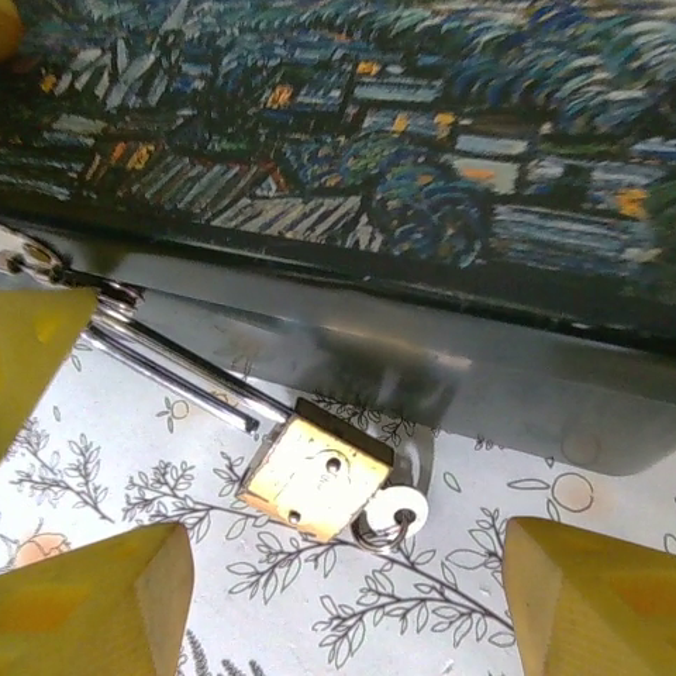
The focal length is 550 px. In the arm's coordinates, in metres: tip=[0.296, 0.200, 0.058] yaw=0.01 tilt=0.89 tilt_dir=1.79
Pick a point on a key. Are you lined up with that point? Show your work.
Key: pixel (392, 513)
Where the gripper would land, going straight down: (392, 558)
Offset right in the image ~ 0.001 m
Offset up in the image ~ 0.010 m
Image right, in the arm's axes = (cos(yaw), sin(yaw)) = (cos(0.01), sin(0.01)) = (1.000, 0.010)
Image up, in the arm's axes = (-sin(yaw), cos(yaw)) = (-0.010, 1.000)
Move = offset right * image right + offset up * image up = 0.001 * (1.000, 0.010) + 0.010 * (-0.010, 1.000) = (0.001, 0.010) m
Goal = tip + move = (0.296, 0.200) + (0.001, 0.010) = (0.297, 0.210) m
Distance to move = sqrt(0.001**2 + 0.010**2) = 0.010 m
Lined up (within 0.02 m)? 0.010 < 0.02, so yes
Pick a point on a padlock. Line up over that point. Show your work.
Padlock: pixel (314, 472)
Where the gripper would land, going straight down: (392, 558)
Offset right in the image ~ -0.012 m
Offset up in the image ~ 0.017 m
Image right, in the arm's axes = (cos(yaw), sin(yaw)) = (cos(0.01), sin(0.01)) = (1.000, 0.010)
Image up, in the arm's axes = (-sin(yaw), cos(yaw)) = (-0.010, 1.000)
Move = offset right * image right + offset up * image up = -0.012 * (1.000, 0.010) + 0.017 * (-0.010, 1.000) = (-0.012, 0.017) m
Goal = tip + move = (0.296, 0.200) + (-0.012, 0.017) = (0.284, 0.217) m
Distance to move = sqrt((-0.012)**2 + 0.017**2) = 0.021 m
Lined up to begin with (within 0.02 m)? 0.021 >= 0.02, so no
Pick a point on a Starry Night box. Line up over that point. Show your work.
Starry Night box: pixel (449, 127)
Where the gripper would land, going straight down: (392, 558)
Offset right in the image ~ 0.025 m
Offset up in the image ~ 0.047 m
Image right, in the arm's axes = (cos(yaw), sin(yaw)) = (cos(0.01), sin(0.01)) = (1.000, 0.010)
Image up, in the arm's axes = (-sin(yaw), cos(yaw)) = (-0.010, 1.000)
Move = offset right * image right + offset up * image up = 0.025 * (1.000, 0.010) + 0.047 * (-0.010, 1.000) = (0.025, 0.047) m
Goal = tip + move = (0.296, 0.200) + (0.025, 0.047) = (0.321, 0.247) m
Distance to move = sqrt(0.025**2 + 0.047**2) = 0.053 m
Lined up to begin with (within 0.02 m)? 0.053 >= 0.02, so no
